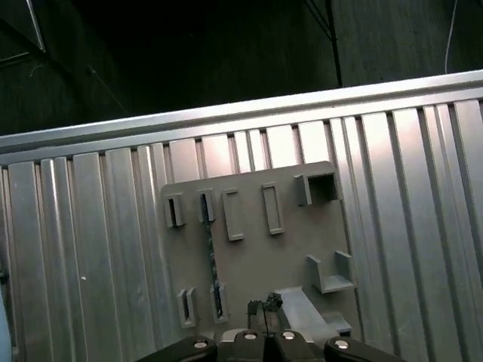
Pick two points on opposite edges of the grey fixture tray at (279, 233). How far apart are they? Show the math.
True span ≈ 20.8 cm
Opposite edges: (170, 274), (346, 248)
Span in the image = √((346 − 170)² + (274 − 248)²) = 178 px
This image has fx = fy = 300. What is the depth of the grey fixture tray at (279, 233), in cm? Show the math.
Depth = focal length × true span ÷ span in the image = 300 × 20.8 ÷ 178 = 35.1 cm
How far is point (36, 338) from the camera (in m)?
0.35
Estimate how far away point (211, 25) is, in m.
1.20
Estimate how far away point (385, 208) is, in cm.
35.8
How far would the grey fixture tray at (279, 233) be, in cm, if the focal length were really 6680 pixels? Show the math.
Depth = focal length × true span ÷ span in the image = 6680 × 20.8 ÷ 178 = 780.6 cm
